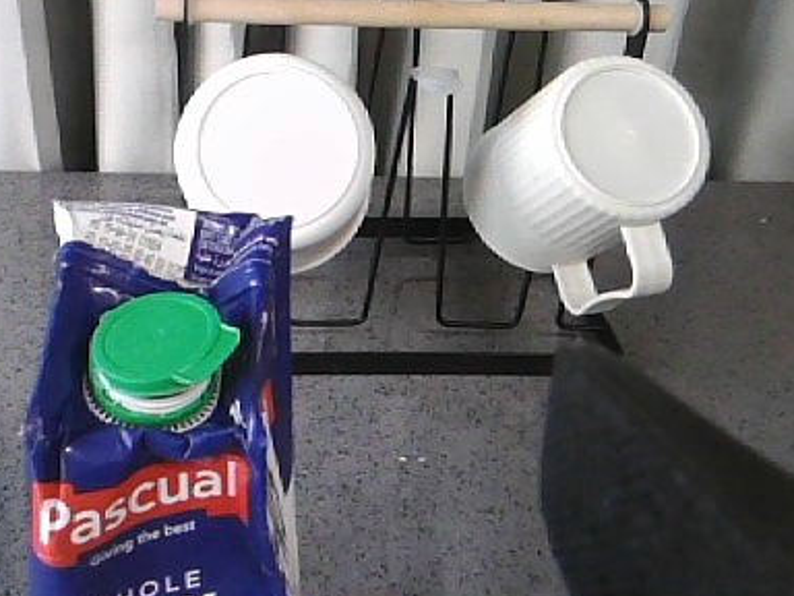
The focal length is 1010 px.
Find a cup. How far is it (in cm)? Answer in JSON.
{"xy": [582, 172], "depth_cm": 42.3}
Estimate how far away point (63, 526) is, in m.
0.221
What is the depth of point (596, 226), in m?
0.437
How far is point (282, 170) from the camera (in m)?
0.426
